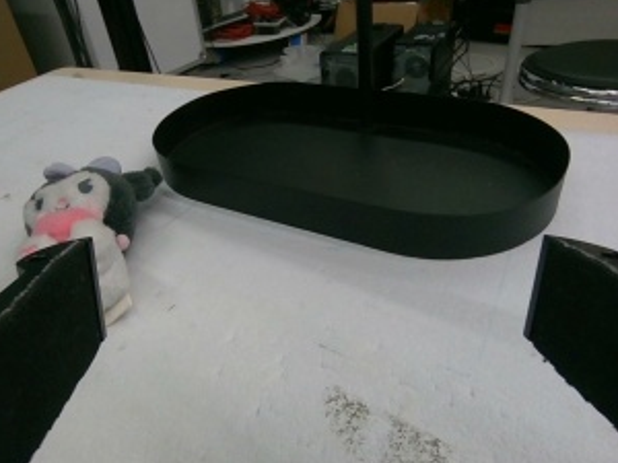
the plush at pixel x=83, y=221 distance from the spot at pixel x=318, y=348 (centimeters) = 13.2
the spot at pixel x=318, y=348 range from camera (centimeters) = 20.7
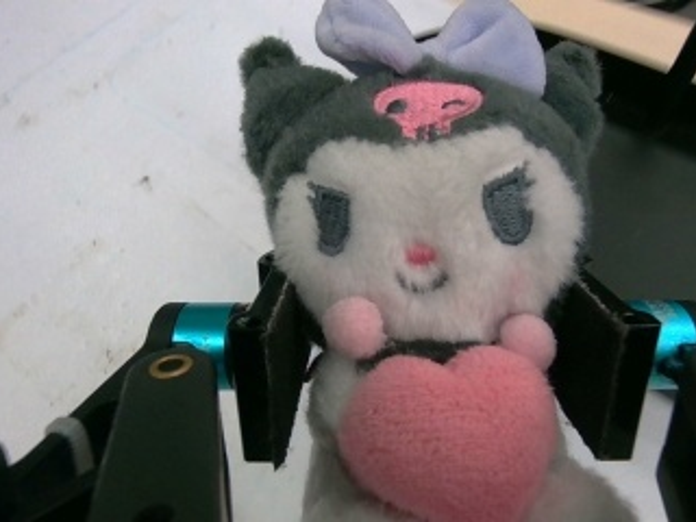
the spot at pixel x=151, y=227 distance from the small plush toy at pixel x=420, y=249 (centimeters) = 24.3
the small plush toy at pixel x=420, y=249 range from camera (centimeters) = 7.8
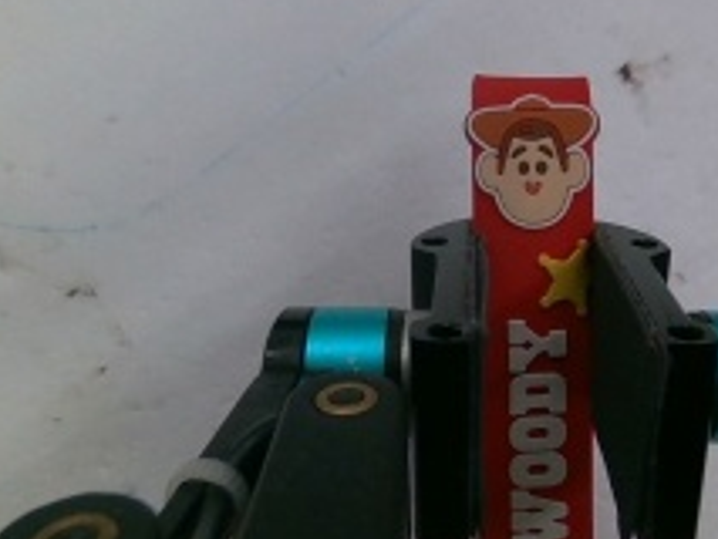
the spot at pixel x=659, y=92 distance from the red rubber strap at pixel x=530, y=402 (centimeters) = 8.5
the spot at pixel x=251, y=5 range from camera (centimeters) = 15.0
